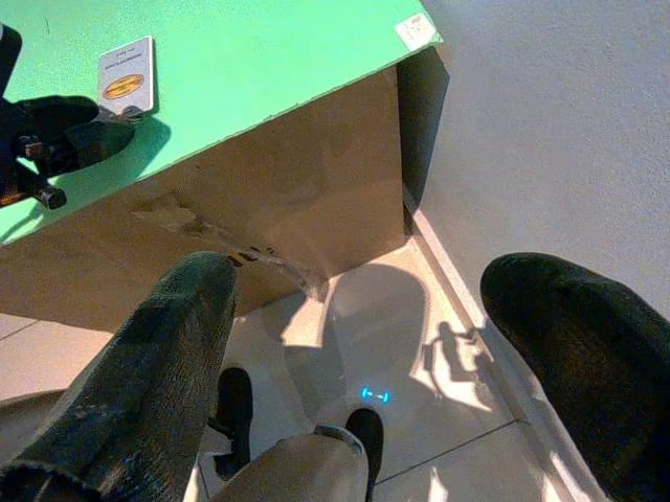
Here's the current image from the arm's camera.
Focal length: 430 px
Prompt: Given pixel (22, 238) and pixel (53, 144), return the one closer to the camera.
Response: pixel (53, 144)

Prompt: From where the camera sits, does pixel (421, 231) lie nearer than pixel (131, 322)?
Response: no

Prompt: How far is pixel (454, 274) beyond pixel (251, 49) as seen from the camera, in centimetres?
Response: around 30.8 cm

Prompt: Estimate the distance that separates pixel (22, 238) and pixel (421, 231). In centimetres, please.
Response: around 51.5 cm

